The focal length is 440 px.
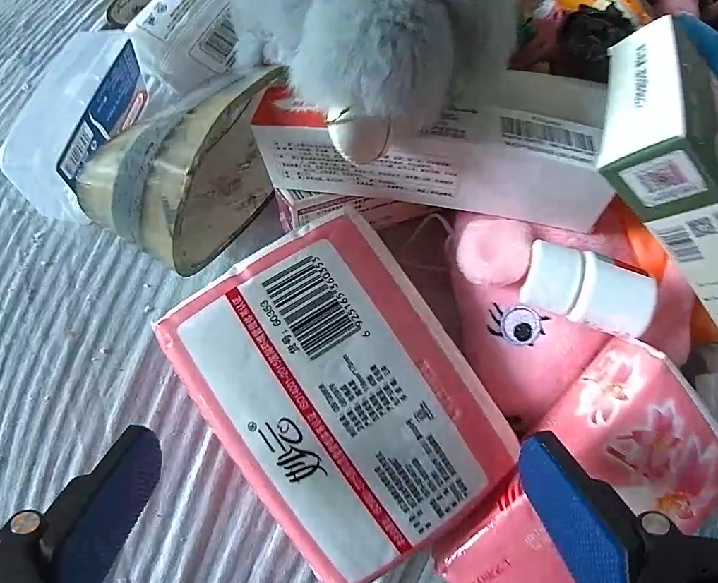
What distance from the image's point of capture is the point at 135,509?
85 mm

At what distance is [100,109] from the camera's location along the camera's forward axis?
0.15 metres

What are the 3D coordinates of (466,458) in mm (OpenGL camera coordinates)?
(37, -56, -137)

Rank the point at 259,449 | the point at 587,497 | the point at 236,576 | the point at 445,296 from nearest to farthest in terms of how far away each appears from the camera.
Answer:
the point at 587,497 < the point at 259,449 < the point at 236,576 < the point at 445,296

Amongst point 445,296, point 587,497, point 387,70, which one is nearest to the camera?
point 587,497

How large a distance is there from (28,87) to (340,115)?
234 millimetres

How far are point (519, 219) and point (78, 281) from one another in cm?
19.6

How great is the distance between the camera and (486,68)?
0.417 ft

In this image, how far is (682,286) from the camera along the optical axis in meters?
0.15

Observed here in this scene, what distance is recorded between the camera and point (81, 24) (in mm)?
216

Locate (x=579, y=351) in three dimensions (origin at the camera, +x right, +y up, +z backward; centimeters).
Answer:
(9.0, -2.4, -15.9)

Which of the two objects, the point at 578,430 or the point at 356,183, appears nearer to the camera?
the point at 578,430

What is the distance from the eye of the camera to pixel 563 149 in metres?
0.13

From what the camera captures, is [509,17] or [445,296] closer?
[509,17]

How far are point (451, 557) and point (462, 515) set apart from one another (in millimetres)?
21

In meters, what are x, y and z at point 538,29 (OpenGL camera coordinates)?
(0.108, 0.156, -0.207)

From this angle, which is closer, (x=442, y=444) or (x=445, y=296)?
(x=442, y=444)

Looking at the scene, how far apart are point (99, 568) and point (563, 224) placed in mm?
185

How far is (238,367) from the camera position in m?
0.13

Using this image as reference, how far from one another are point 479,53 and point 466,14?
15 millimetres

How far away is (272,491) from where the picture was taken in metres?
0.12

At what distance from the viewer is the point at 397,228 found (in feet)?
0.70

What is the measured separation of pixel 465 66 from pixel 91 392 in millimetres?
195
